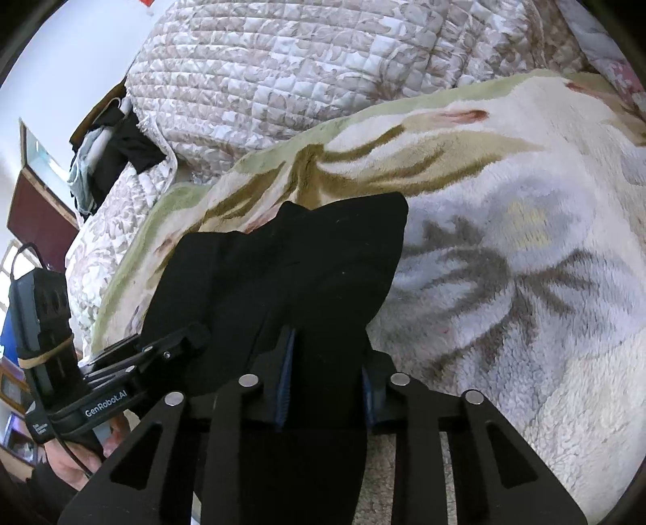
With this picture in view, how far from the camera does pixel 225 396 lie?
0.069m

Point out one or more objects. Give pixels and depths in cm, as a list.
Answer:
- pants [283, 263]: 16.9 cm
- blanket [505, 242]: 11.0 cm

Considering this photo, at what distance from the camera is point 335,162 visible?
0.852 ft

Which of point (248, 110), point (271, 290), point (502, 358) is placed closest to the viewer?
point (502, 358)

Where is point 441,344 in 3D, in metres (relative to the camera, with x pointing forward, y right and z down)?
(0.104, 0.057, 0.036)

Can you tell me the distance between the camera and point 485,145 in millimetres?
140

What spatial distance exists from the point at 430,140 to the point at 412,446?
0.212 metres

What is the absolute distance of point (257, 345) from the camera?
5.53 inches

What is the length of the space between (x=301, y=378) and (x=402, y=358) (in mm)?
49

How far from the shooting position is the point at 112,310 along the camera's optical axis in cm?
32.3

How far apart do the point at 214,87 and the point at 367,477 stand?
564 mm

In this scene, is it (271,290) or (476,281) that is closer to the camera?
(476,281)

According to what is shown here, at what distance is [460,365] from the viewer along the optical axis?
0.304ft

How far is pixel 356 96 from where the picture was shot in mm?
307

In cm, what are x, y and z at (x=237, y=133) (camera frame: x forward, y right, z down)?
(40.3, -16.0, -26.0)

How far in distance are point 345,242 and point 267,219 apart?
0.492 ft

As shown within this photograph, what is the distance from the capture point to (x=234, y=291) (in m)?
0.175

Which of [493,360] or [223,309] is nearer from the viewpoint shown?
[493,360]
